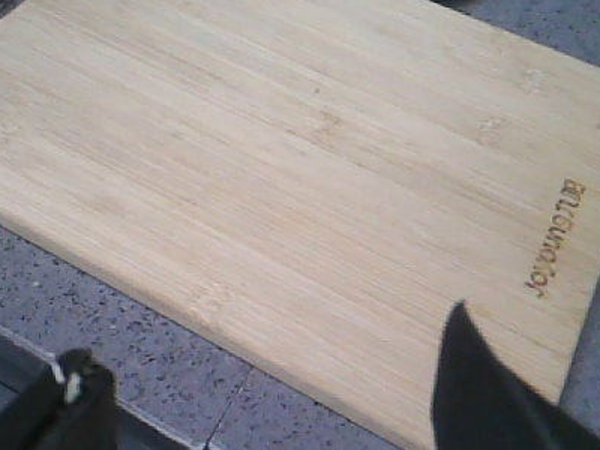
### Can you tell me which is farther away, pixel (476,65) or pixel (225,171)?
Pixel (476,65)

### Camera distance of pixel (497,116)? Round it.
0.39 metres

### Say the depth of pixel (597,338). Round it.
0.34 metres

### Give me the depth of pixel (392,128). Round it.
0.37 metres

### need distance pixel (476,65) to pixel (597,338)
Round it.
0.15 metres

